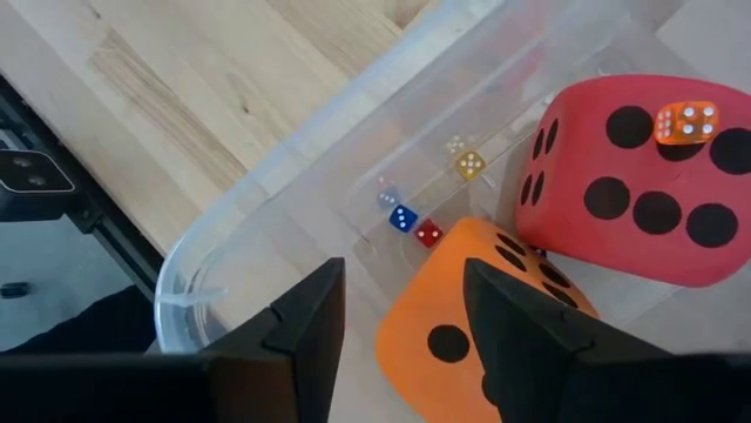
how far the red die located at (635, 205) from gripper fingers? 0.102 m
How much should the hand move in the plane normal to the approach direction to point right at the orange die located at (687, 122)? right: 0.099 m and up: 0.038 m
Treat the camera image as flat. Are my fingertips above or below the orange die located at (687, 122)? below
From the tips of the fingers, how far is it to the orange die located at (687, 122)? 0.113 m
